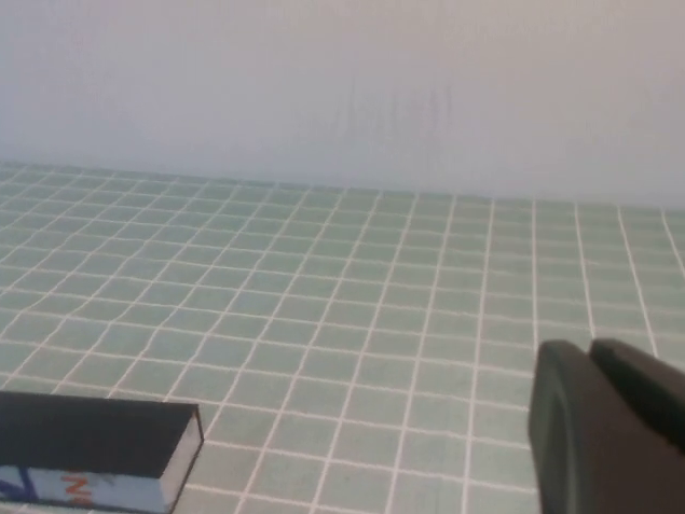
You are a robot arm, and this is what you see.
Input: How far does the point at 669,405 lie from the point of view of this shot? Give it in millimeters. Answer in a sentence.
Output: It's 89 mm away.
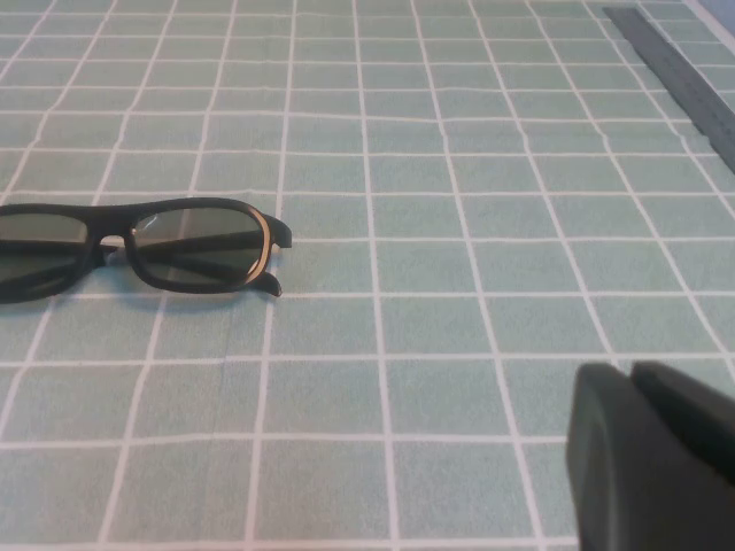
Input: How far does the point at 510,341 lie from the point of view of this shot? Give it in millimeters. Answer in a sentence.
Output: It's 338 mm away.
